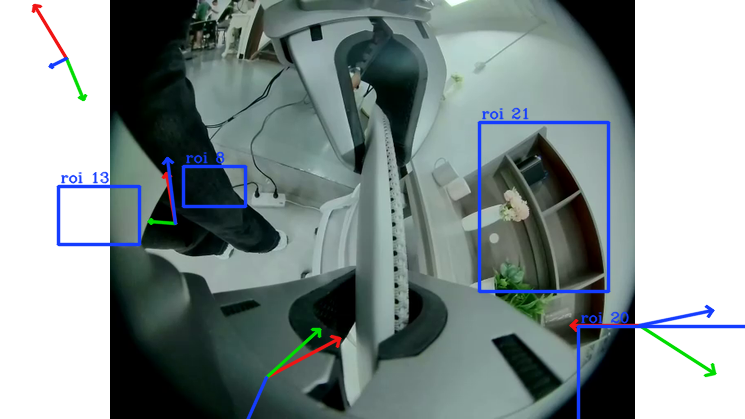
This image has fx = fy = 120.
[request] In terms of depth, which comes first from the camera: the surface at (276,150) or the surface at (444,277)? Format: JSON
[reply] {"answer": "surface at (444,277)"}
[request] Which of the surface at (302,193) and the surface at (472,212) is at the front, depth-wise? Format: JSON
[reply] {"answer": "surface at (472,212)"}
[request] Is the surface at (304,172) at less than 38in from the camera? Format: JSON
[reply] {"answer": true}
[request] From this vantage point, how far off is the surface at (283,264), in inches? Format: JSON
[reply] {"answer_in": 23.7}
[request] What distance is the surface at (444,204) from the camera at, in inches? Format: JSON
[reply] {"answer_in": 18.1}
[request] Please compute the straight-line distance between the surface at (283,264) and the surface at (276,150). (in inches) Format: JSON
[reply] {"answer_in": 26.7}
